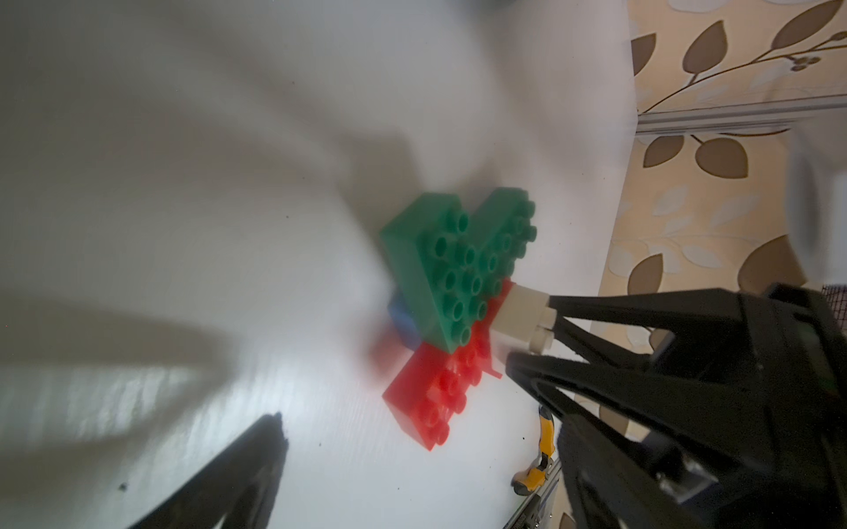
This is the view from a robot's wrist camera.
Question: Is the green brick seen at [433, 259] less than 30mm from where the fingers end? Answer in JSON.
Answer: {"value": false}

